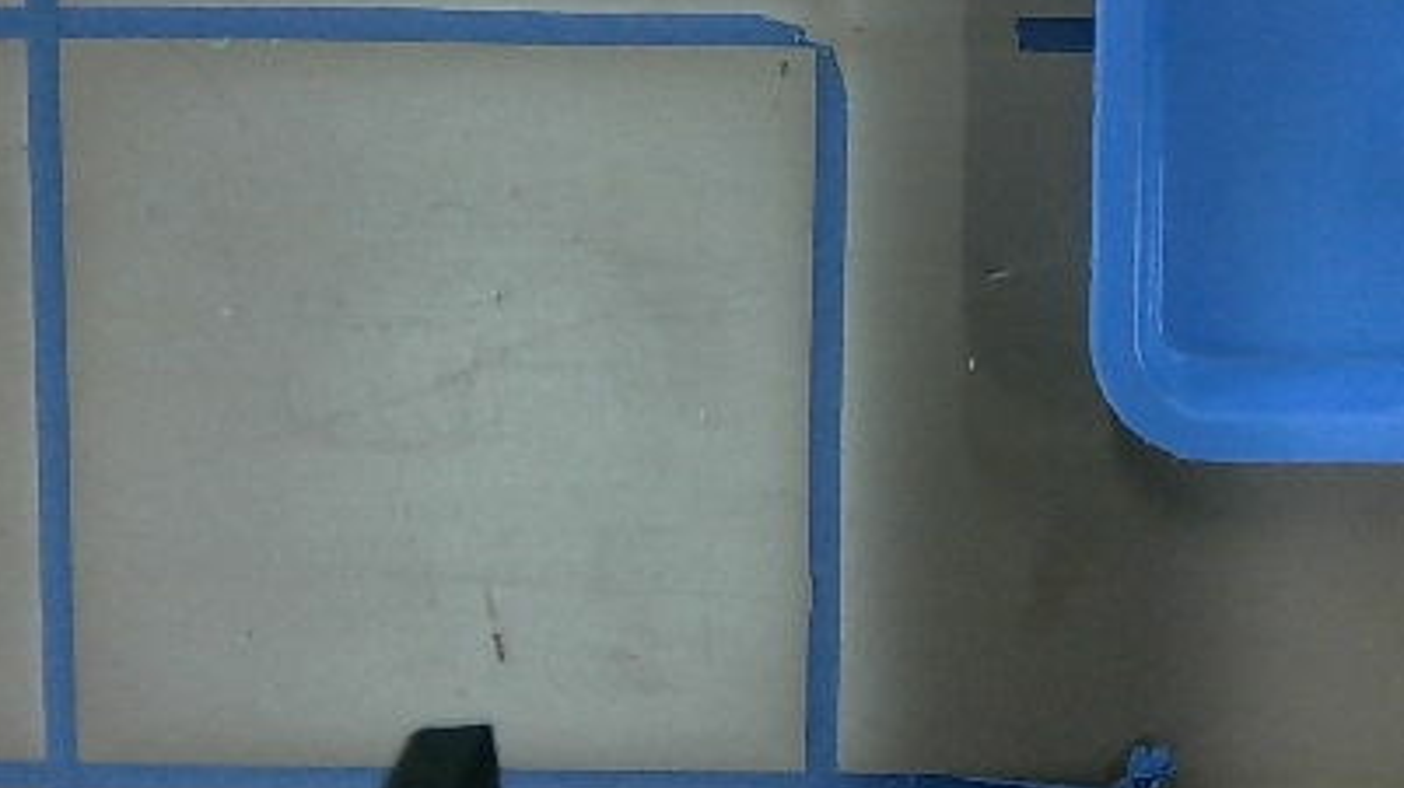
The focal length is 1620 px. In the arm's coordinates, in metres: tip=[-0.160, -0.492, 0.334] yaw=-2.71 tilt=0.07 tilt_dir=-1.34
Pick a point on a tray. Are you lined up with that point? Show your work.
Tray: at (1153, 12)
Where the gripper would land: (912, 292)
Error right in the image ≈ 0.075 m
Error up in the image ≈ 0.086 m
Image right, in the arm's axes = (cos(yaw), sin(yaw)) = (cos(-2.71), sin(-2.71)) = (-0.908, -0.418)
Image up, in the arm's axes = (-sin(yaw), cos(yaw)) = (0.418, -0.908)
Move = error right * image right + error up * image up = 0.075 * (-0.908, -0.418) + 0.086 * (0.418, -0.908) = (-0.032, -0.109) m
Goal = tip + move = (-0.160, -0.492) + (-0.032, -0.109) = (-0.192, -0.601) m
Length of the move = sqrt((-0.032)^2 + (-0.109)^2) = 0.114 m
Lined up (within 0.02 m)? 0.114 >= 0.02, so no
